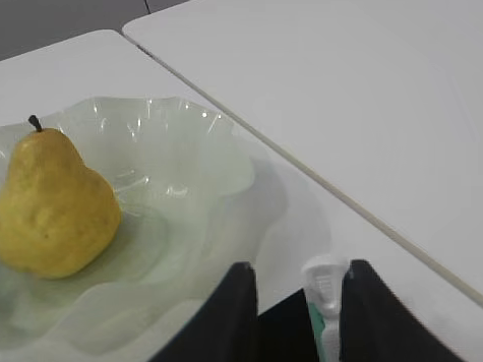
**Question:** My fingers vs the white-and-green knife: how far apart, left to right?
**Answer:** 10 mm to the right.

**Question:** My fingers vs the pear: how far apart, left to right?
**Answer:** 136 mm to the left.

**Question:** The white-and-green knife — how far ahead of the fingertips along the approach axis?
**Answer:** 22 mm.

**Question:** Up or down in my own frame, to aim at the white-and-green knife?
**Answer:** Down.

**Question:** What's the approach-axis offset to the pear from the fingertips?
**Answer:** 156 mm.

